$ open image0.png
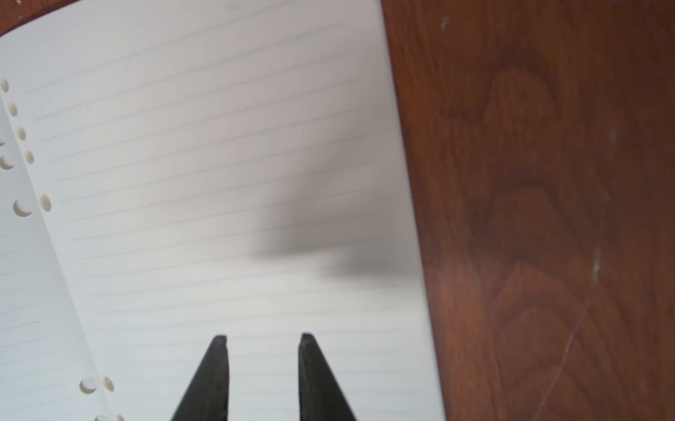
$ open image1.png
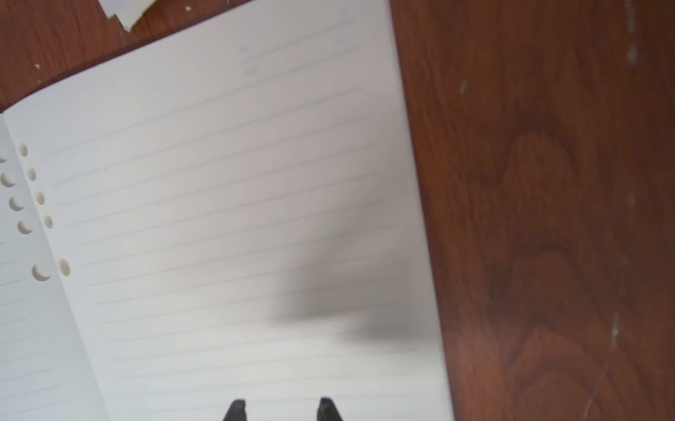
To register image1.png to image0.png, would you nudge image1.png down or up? Up.
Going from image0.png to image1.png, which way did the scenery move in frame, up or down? Down.
